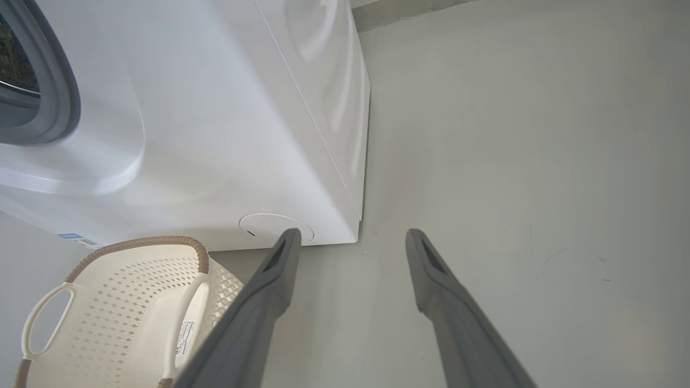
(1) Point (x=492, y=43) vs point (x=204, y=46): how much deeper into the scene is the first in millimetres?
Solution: Roughly 469 millimetres
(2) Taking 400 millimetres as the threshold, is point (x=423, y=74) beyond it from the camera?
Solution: Yes
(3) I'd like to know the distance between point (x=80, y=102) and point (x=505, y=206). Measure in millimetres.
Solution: Roughly 509 millimetres
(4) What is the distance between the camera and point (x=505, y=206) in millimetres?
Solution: Roughly 382 millimetres
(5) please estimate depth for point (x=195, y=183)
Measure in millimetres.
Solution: Roughly 294 millimetres
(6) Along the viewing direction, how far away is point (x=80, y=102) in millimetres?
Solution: Roughly 232 millimetres
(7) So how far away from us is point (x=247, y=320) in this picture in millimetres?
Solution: Roughly 62 millimetres
